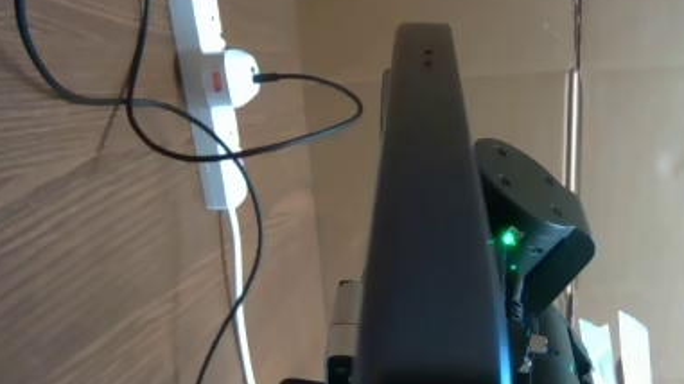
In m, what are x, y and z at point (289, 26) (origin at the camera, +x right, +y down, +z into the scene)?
(-0.078, -0.257, 0.944)

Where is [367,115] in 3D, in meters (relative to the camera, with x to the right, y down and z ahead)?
(0.046, -0.129, 1.010)

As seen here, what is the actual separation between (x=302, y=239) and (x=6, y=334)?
633mm

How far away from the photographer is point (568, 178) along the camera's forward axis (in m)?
0.97

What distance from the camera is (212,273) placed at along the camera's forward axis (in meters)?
0.60

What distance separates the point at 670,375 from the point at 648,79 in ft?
1.78

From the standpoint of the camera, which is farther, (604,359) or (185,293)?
(604,359)

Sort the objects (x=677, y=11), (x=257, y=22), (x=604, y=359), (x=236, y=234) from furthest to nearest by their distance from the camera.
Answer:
(x=604, y=359) > (x=677, y=11) > (x=257, y=22) > (x=236, y=234)

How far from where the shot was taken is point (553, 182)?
0.27m

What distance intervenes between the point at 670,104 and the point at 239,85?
73.6 cm

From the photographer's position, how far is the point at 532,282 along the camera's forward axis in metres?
0.26

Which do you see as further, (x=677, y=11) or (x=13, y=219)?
(x=677, y=11)

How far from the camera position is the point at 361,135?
40.11 inches

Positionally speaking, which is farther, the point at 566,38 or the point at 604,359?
the point at 604,359

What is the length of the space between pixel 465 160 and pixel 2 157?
32.7cm

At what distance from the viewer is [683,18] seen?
90.4cm

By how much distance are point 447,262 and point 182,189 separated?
50.6 cm

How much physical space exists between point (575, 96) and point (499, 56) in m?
0.14

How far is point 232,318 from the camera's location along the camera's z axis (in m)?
0.63

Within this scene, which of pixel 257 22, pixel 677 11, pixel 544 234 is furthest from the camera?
pixel 677 11

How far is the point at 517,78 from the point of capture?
3.150 ft

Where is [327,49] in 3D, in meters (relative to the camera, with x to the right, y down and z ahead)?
(-0.021, -0.237, 1.003)

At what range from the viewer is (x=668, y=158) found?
3.088 ft
